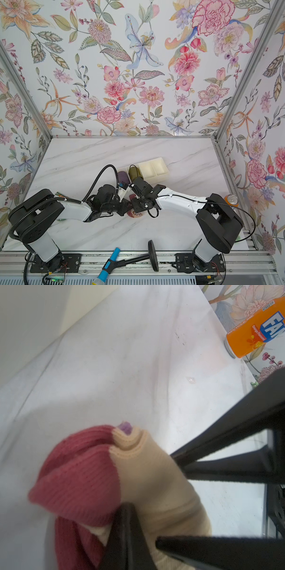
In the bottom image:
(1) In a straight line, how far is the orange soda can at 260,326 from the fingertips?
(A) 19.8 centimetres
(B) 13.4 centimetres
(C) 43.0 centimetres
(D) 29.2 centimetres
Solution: C
